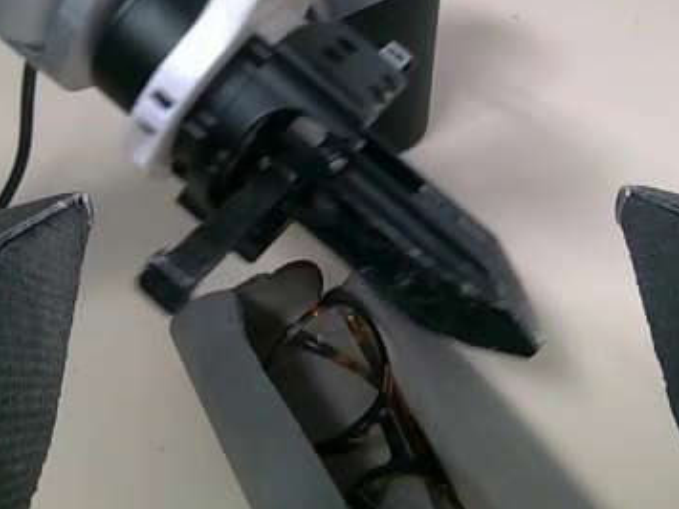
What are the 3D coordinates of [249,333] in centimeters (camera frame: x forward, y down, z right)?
(24.7, 2.5, -2.9)

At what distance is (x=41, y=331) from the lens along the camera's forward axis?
0.082m

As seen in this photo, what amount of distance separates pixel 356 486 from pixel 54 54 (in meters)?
0.151

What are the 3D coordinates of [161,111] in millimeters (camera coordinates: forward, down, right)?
(181, -35, -44)

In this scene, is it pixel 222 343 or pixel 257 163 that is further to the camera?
pixel 222 343

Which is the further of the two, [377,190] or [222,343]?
[222,343]

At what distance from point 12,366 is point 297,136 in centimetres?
11.9

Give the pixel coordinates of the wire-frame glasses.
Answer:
(387, 475)

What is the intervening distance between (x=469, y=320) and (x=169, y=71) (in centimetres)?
9.8

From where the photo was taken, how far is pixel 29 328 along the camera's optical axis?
7.8cm

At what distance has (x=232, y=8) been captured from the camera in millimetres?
168

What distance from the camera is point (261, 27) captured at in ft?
0.577

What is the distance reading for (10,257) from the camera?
2.93 inches

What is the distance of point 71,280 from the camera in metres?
0.093

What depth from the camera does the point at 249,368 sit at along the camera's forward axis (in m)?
0.232

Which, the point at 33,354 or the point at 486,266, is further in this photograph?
the point at 486,266

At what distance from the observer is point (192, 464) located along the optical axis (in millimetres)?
237

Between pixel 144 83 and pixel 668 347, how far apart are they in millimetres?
149
